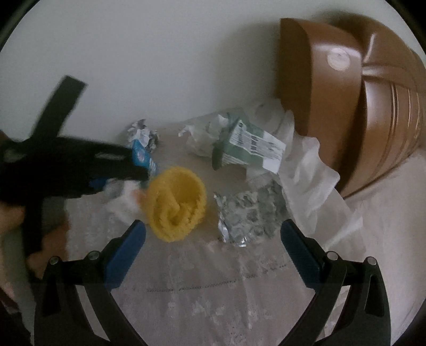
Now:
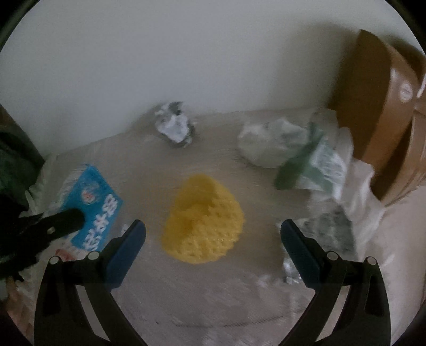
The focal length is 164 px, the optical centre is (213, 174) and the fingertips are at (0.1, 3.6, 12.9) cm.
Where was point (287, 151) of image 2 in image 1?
[219, 139]
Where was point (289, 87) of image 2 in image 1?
[232, 89]
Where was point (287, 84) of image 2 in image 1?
[229, 87]
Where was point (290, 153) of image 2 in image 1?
[218, 140]
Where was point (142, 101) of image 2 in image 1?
[118, 122]
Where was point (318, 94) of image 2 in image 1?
[262, 88]
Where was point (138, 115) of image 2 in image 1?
[116, 134]
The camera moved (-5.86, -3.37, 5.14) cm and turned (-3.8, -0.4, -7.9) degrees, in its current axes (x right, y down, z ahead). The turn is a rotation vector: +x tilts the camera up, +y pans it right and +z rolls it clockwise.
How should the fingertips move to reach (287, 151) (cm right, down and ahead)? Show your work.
Same point in image 1: (219, 139)
Lens distortion: too large to triangulate
Depth by eye ≈ 14.2 cm
Right of the camera ≈ 7.0 cm
Down from the camera ≈ -2.2 cm
From the fingertips = (right, down, depth) − fingertips = (7.0, -2.2, 14.2) − (0.1, 3.6, 12.9) = (6.9, -5.8, 1.3) cm
Would closing now pinch that exact spot? no
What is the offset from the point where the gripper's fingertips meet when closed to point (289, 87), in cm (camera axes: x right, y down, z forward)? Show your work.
Same point in image 1: (232, 89)
Lens distortion: too large to triangulate
Depth by eye ≈ 20.6 cm
Right of the camera ≈ 11.7 cm
Down from the camera ≈ -13.4 cm
From the fingertips = (right, down, depth) − fingertips = (11.7, -13.4, 20.6) − (0.1, 3.6, 12.9) = (11.6, -17.0, 7.7) cm
Would closing now pinch that exact spot? no
